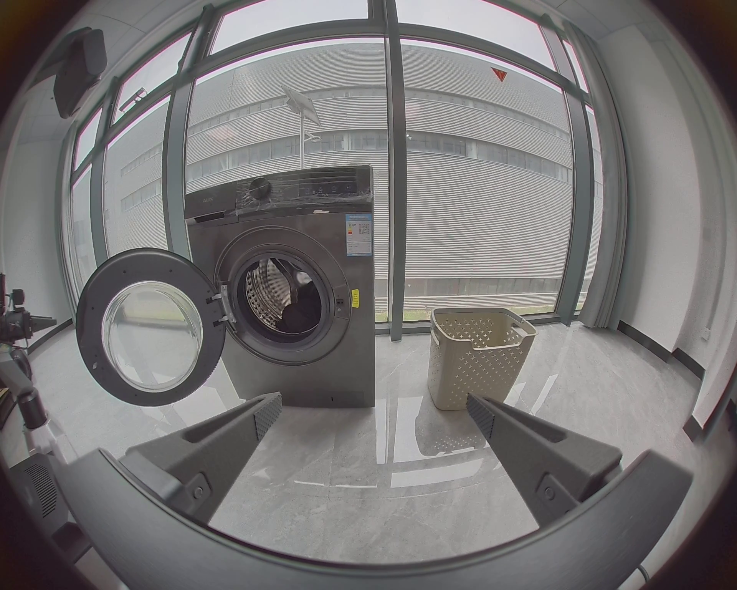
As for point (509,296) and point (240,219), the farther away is point (509,296).
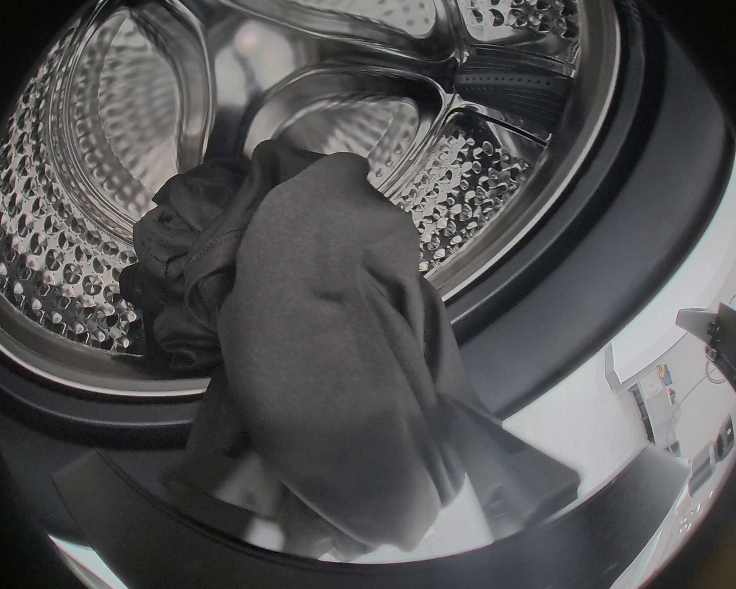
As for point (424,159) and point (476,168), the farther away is point (424,159).
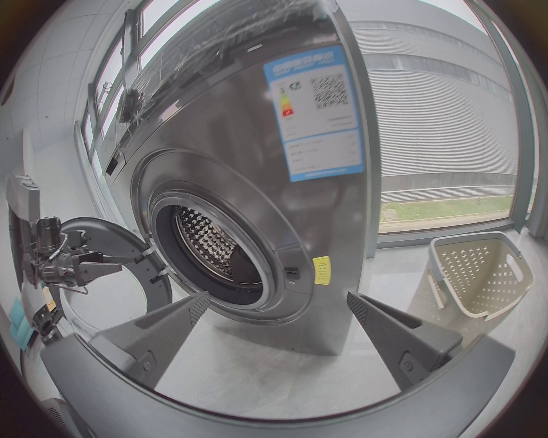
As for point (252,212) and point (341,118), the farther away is point (252,212).
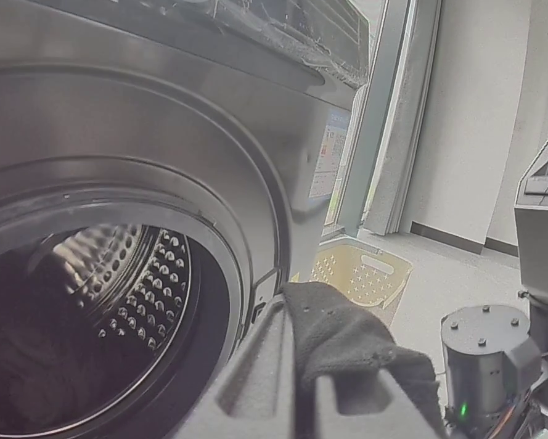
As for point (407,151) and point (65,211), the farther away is point (407,151).
